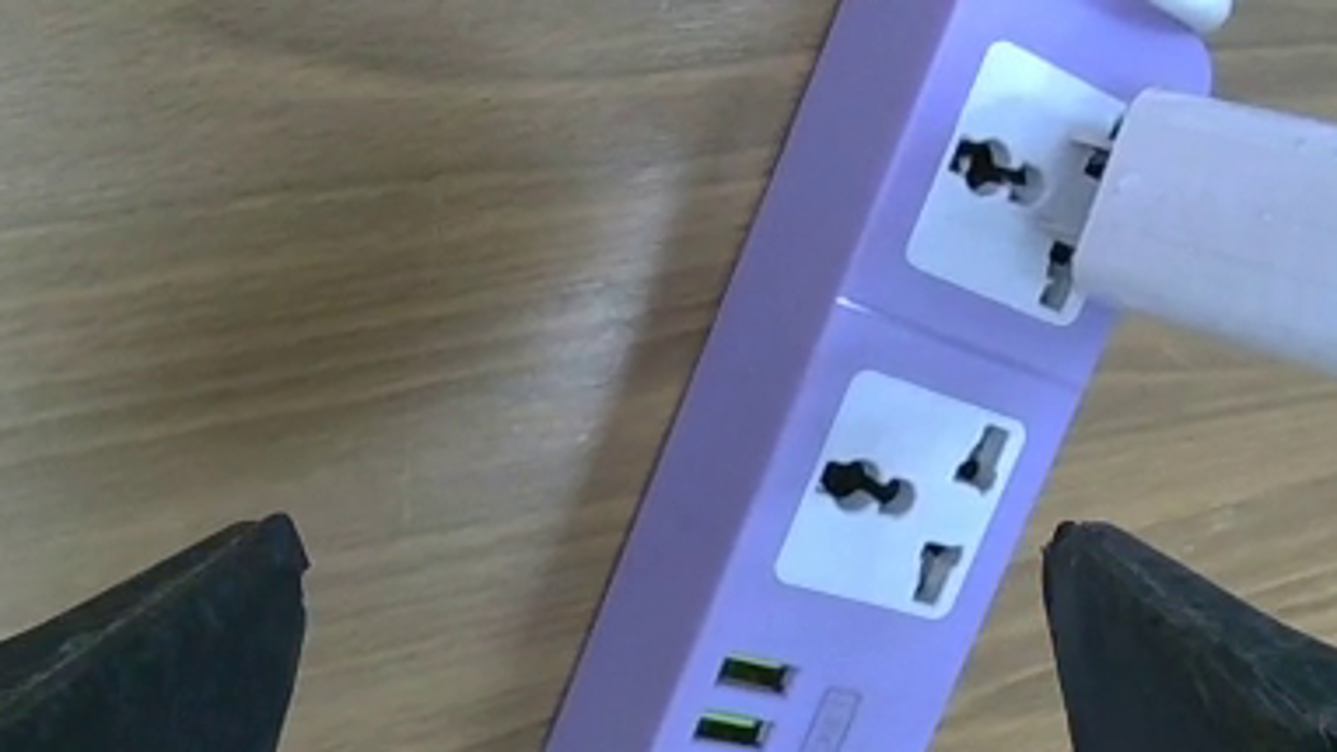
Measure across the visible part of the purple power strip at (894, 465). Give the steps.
Real size ≈ 5.7 cm
Edges: (689, 383), (1027, 518)
Size in the image = √((1027 - 689)² + (518 - 383)²) = 364 px
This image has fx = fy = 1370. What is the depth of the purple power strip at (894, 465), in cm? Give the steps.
Depth = focal length · real size / size in the image = 1370 · 5.7 / 364 = 21.5 cm
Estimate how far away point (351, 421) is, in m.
0.202
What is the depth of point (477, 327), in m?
0.205
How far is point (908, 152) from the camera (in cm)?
18.6
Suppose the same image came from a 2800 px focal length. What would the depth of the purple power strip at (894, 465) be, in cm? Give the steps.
Depth = focal length · real size / size in the image = 2800 · 5.7 / 364 = 43.8 cm
